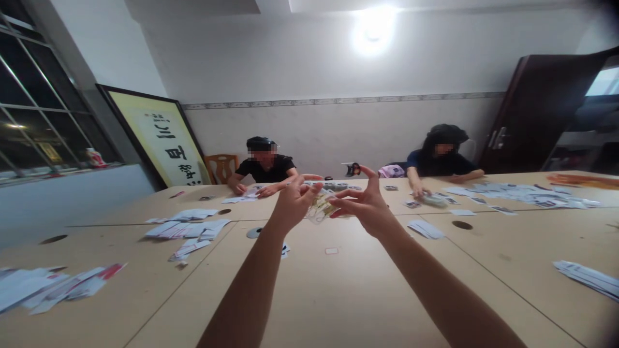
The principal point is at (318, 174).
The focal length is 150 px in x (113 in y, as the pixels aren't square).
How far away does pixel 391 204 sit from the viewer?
69.4 cm

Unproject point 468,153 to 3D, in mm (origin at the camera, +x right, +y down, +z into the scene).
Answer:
(1067, -195, 1091)

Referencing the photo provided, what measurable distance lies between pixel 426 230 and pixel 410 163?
838 millimetres

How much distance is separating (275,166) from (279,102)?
1.247 meters

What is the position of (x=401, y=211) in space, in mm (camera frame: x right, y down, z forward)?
(340, 203, 632)

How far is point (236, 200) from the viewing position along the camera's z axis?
32.61 inches

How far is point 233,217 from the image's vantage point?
0.650 meters

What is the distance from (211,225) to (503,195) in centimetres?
136.1

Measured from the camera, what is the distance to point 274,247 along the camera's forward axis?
9.05 inches

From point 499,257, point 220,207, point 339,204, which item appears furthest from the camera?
point 220,207

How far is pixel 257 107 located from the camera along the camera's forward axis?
1.864m

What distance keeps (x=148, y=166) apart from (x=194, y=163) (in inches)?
20.59

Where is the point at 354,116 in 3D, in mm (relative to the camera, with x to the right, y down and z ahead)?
(455, -992, 1967)

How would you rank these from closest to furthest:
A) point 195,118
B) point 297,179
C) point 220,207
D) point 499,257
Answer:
point 297,179 → point 499,257 → point 220,207 → point 195,118

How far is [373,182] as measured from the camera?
255mm

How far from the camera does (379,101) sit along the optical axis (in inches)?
72.96

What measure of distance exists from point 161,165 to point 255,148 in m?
1.643

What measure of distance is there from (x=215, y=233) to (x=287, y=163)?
0.818 metres

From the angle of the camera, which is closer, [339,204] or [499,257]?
[339,204]

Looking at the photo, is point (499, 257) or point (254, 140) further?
point (254, 140)

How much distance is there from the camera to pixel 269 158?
109.8 centimetres

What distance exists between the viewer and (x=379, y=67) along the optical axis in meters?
1.596

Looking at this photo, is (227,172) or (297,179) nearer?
(297,179)
